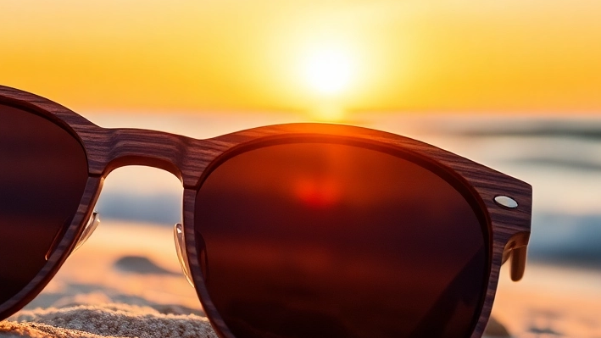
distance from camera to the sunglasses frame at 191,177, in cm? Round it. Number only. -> 19
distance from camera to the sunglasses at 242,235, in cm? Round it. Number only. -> 19
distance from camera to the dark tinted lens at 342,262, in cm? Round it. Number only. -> 19
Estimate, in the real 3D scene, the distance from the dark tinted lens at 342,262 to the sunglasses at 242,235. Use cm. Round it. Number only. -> 2
